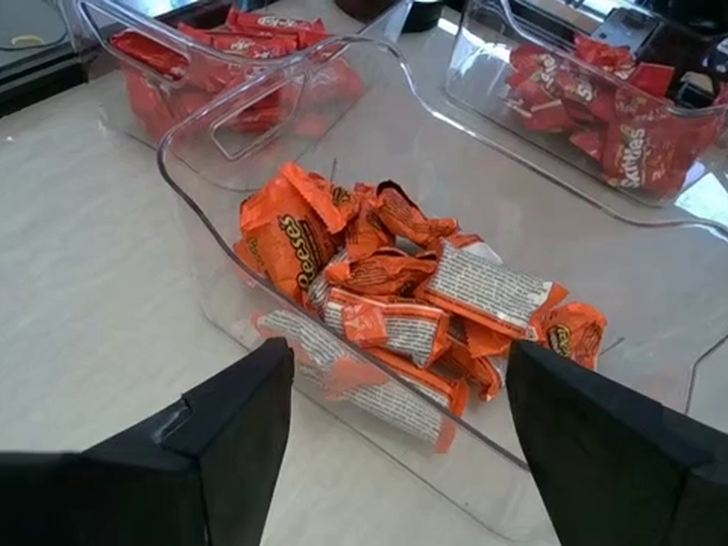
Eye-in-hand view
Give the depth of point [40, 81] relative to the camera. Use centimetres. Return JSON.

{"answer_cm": 34.2}

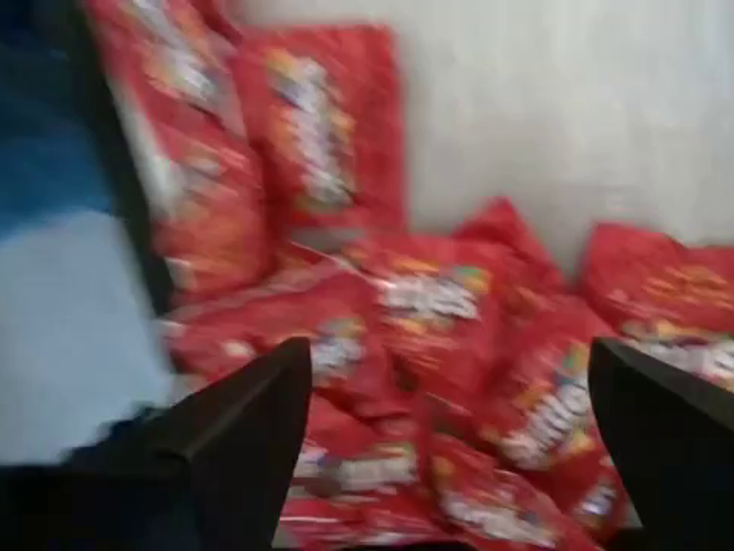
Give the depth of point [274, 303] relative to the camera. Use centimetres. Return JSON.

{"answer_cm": 21.5}

